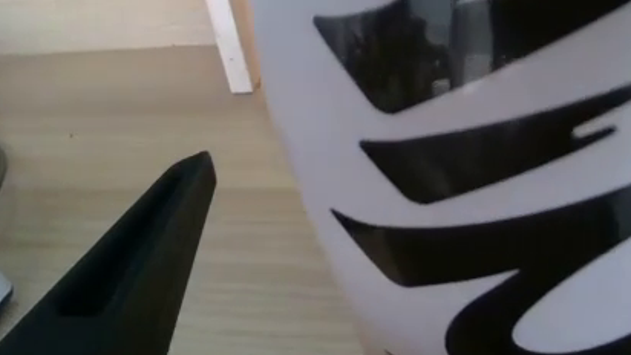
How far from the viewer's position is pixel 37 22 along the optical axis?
1.723ft

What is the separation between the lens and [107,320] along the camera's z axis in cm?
7.7

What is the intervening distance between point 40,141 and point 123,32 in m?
0.171

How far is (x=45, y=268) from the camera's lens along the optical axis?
26.1cm

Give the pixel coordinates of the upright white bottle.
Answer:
(530,141)

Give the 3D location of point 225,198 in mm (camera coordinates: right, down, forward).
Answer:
(-48, 12, 284)

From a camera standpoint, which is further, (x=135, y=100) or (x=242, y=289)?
(x=135, y=100)

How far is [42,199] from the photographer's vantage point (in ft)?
1.035

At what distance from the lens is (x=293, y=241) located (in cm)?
24.5

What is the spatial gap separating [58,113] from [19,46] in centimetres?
19.1

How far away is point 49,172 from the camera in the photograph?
13.39 inches

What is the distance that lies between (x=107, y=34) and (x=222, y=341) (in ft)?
1.321

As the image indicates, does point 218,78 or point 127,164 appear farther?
point 218,78

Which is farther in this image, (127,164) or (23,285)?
(127,164)

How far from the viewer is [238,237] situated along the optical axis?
25.4 cm

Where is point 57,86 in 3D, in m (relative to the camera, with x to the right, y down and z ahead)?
(-0.220, -0.078, 0.462)

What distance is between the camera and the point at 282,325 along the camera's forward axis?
20.5 cm

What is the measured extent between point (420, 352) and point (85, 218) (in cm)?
26.7
